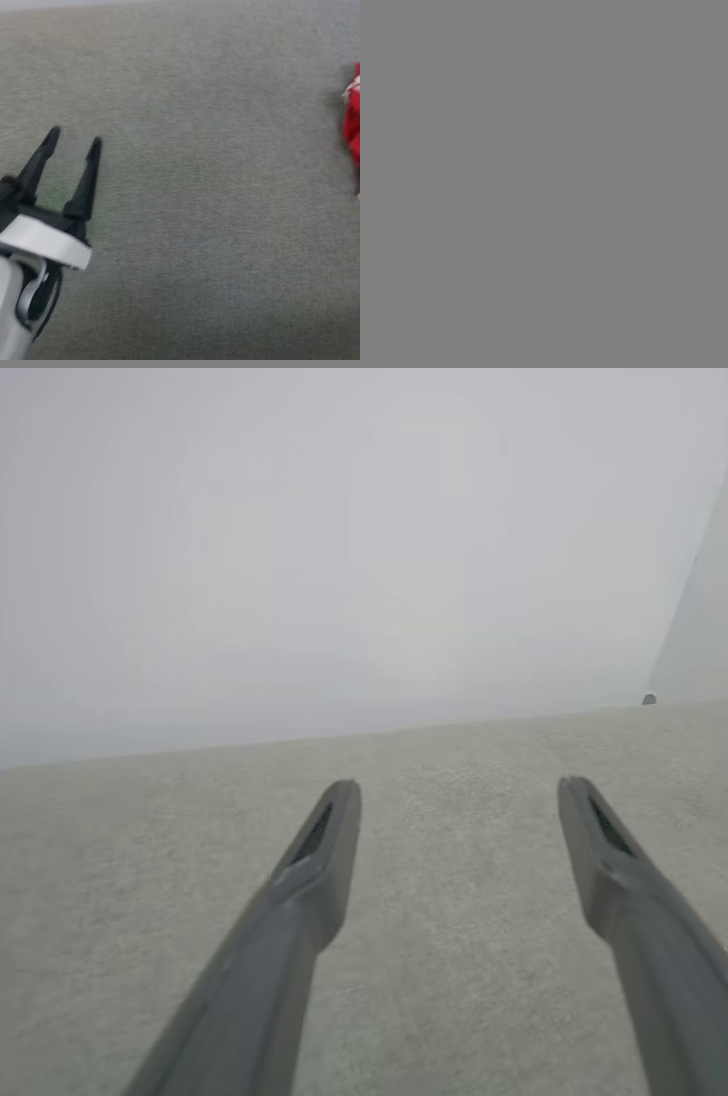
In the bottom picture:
Along the camera's viewing axis, the pale wall near [222, 550] is 16.4 inches out.
The picture puts the spot at [141, 594] at a depth of 16.4 inches.
The Euclidean distance from the spot at [481, 587] to the spot at [681, 816] measures 12.2 inches.
Of the spot at [386, 436] and the spot at [518, 555], the lower depth value goes to the spot at [386, 436].
Between the spot at [681, 816] and the spot at [509, 991], the lens is nearest to the spot at [509, 991].
The estimated depth of the spot at [98, 534] from the camera is 15.3 inches.
Along the camera's viewing axis, the spot at [481, 587] is 19.4 inches out.
